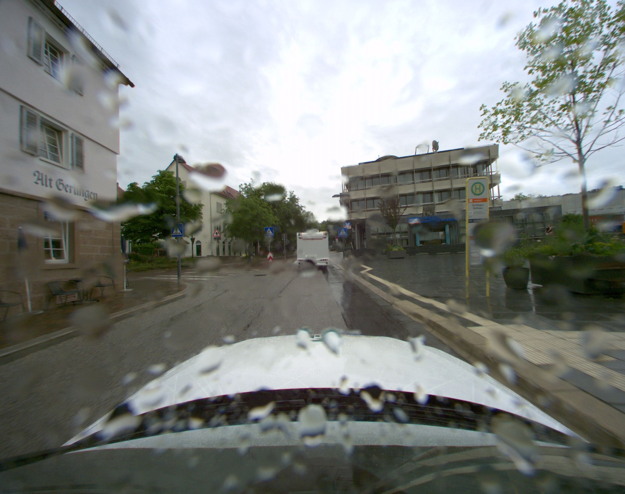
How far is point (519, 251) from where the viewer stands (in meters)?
6.57

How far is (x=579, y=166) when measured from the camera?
6005mm

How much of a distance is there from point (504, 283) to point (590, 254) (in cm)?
209

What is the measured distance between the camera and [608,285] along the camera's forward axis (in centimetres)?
486

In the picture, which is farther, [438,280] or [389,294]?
[438,280]

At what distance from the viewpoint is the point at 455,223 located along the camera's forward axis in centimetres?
3051

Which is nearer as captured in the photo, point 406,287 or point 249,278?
point 406,287

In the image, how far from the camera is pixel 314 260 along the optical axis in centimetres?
1598

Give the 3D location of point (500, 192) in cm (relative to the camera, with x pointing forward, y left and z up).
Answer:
(3313, -2602, 744)

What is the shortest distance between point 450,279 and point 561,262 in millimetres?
3285

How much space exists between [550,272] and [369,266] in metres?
10.4

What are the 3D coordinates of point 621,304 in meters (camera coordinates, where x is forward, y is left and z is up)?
(4.52, -5.89, -1.13)

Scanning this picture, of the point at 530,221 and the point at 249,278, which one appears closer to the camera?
the point at 249,278

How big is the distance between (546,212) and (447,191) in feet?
39.0

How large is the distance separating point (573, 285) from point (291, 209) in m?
39.1

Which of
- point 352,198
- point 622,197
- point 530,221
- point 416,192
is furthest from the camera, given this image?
point 622,197

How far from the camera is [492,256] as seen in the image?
6.81m

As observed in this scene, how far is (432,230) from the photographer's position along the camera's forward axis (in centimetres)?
3193

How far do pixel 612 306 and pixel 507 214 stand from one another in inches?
1159

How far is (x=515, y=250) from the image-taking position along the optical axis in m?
6.68

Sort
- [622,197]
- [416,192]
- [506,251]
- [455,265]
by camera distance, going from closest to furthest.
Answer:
[455,265] < [506,251] < [416,192] < [622,197]

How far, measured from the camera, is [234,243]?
49.1 meters

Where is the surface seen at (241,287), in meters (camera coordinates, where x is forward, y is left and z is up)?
(9.39, 3.04, -1.67)
